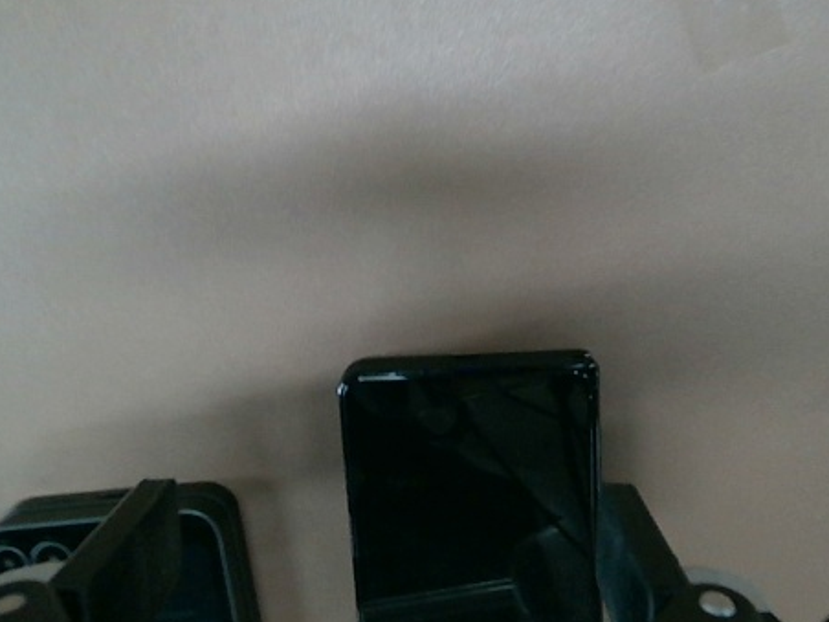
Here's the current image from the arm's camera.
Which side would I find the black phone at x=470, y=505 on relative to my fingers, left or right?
The black phone at x=470, y=505? right.
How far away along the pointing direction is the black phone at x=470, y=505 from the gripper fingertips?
The black phone at x=470, y=505 is 1.8 cm ahead.
